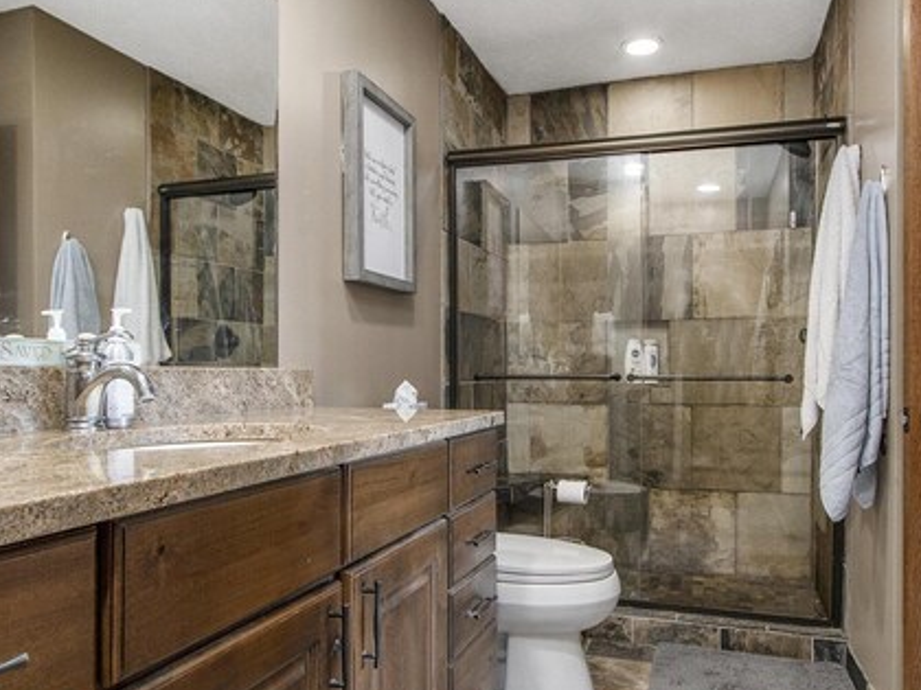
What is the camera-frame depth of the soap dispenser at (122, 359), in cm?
128.9
